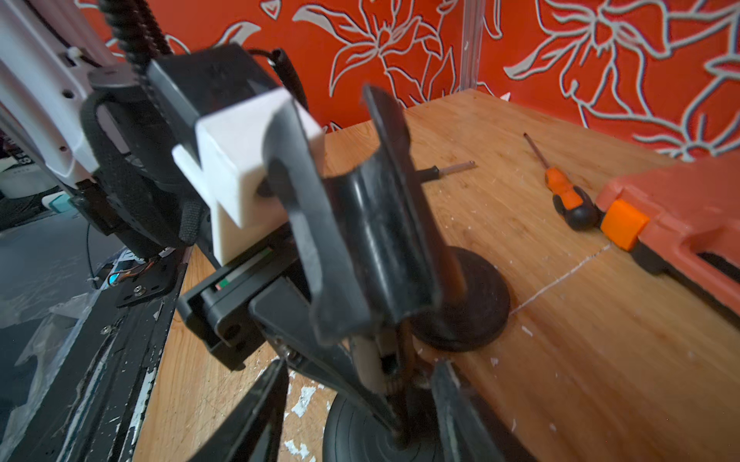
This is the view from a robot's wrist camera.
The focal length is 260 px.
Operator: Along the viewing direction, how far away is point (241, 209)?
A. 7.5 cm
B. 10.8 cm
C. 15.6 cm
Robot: A.
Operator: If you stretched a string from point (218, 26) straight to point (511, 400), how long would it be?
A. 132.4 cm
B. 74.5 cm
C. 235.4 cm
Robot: B.
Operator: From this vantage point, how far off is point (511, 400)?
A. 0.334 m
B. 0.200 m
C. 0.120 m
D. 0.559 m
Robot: B.
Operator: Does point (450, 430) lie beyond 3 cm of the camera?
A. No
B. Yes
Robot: B.
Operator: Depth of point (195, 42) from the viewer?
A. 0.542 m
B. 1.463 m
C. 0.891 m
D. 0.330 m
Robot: A.
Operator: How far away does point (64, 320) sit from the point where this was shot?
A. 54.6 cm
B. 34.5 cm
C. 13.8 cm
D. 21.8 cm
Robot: B.
